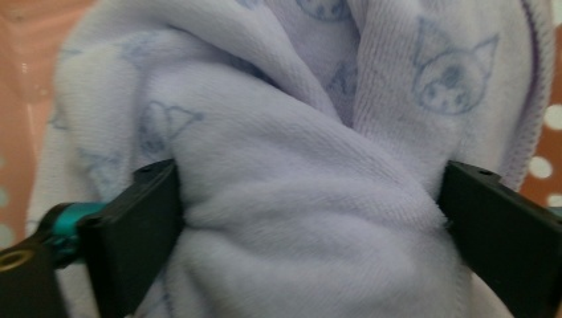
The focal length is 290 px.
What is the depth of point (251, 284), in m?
0.08
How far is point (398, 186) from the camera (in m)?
0.09
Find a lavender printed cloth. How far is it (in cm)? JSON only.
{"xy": [298, 199], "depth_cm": 8.0}
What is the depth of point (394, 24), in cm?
8.3
